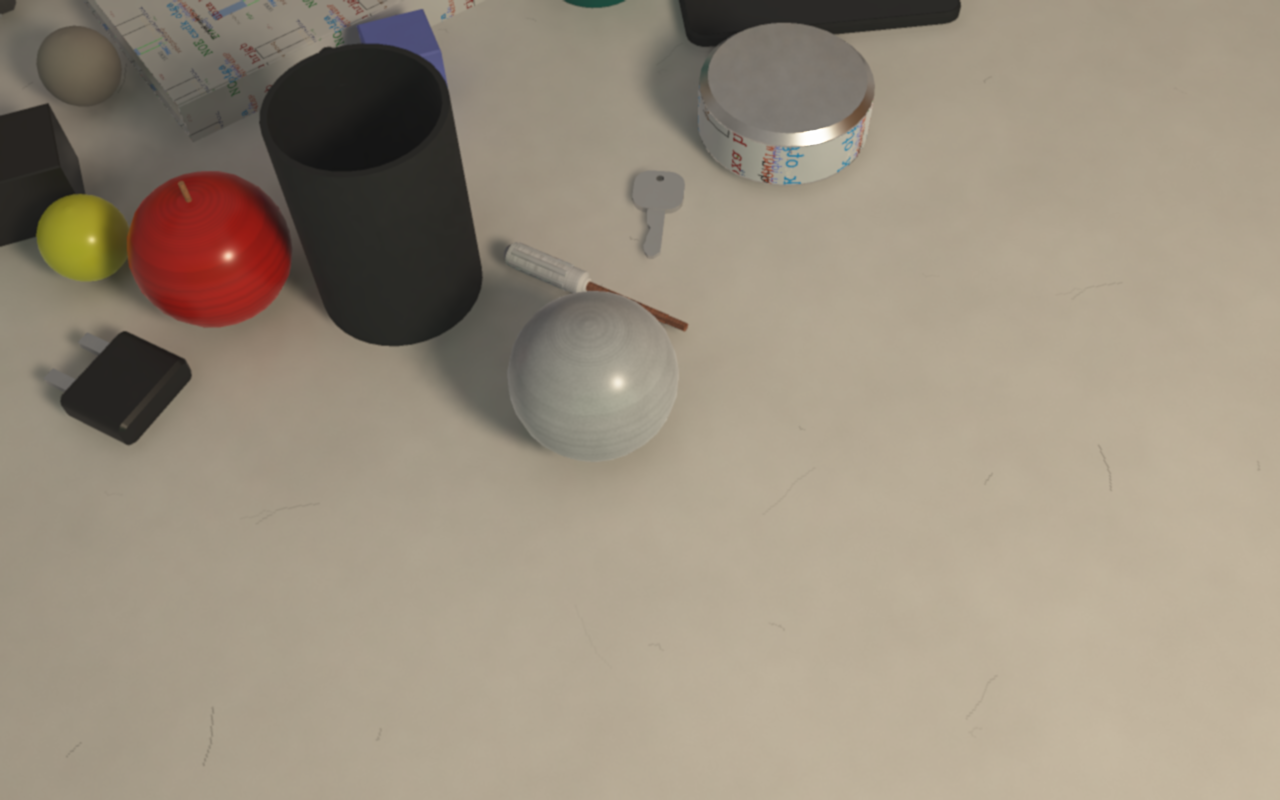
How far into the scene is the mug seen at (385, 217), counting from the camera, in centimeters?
Looks like 50.2 cm.
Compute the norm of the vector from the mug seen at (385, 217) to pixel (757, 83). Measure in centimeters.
The distance is about 20.7 cm.
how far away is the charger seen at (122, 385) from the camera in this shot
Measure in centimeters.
Looks like 54.3 cm.
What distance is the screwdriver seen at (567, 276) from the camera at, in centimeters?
57.7 cm or so.
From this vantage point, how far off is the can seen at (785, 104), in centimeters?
60.2 cm or so.
